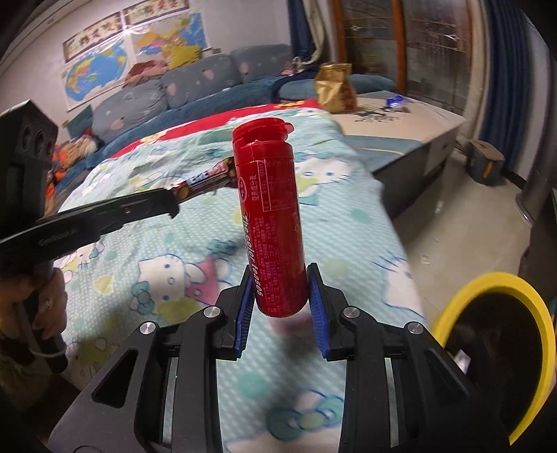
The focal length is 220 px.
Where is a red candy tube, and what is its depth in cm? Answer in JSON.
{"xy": [270, 223], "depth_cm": 9.1}
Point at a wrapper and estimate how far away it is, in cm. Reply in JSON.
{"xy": [209, 178], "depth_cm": 16.4}
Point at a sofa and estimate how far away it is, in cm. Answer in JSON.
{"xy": [195, 84], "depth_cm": 199.8}
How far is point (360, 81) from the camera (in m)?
1.418
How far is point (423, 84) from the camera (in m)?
1.467
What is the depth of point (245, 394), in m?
0.104
